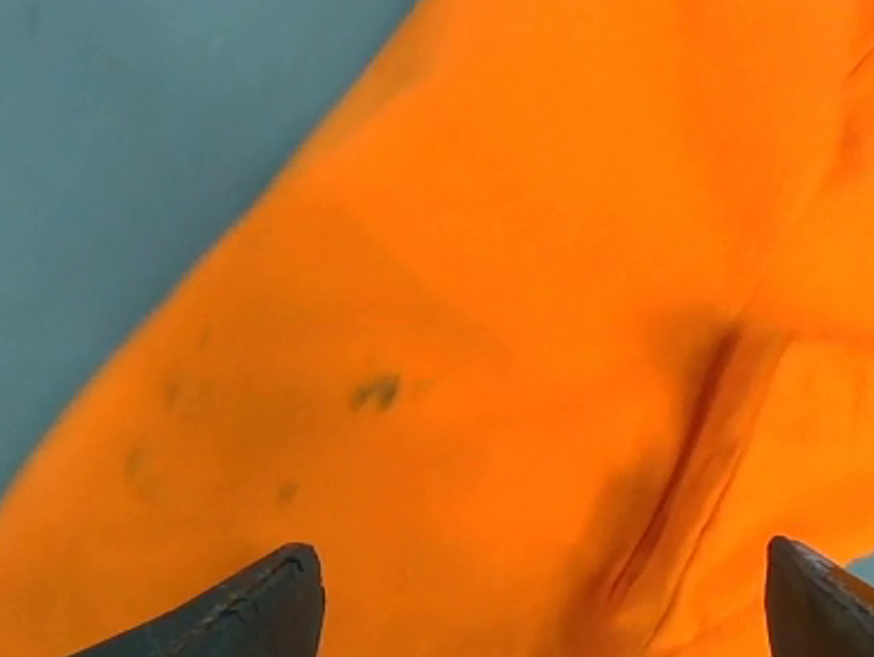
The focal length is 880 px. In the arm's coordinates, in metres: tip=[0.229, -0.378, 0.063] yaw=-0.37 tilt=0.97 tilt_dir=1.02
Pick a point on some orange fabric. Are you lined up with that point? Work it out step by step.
Orange fabric: pixel (718, 232)
Where the gripper would land if it went straight down: (497, 556)
Error right in the picture ~ 0.048 m
Error up in the picture ~ 0.071 m
Picture right, in the arm's axes = (cos(yaw), sin(yaw)) = (cos(-0.37), sin(-0.37)) = (0.932, -0.362)
Picture up, in the arm's axes = (-sin(yaw), cos(yaw)) = (0.362, 0.932)
Move = error right * picture right + error up * picture up = 0.048 * (0.932, -0.362) + 0.071 * (0.362, 0.932) = (0.070, 0.049) m
Target = tip + move = (0.229, -0.378) + (0.070, 0.049) = (0.299, -0.329) m
Distance to move = sqrt(0.070**2 + 0.049**2) = 0.085 m
Lined up (within 0.02 m)? 0.085 >= 0.02, so no
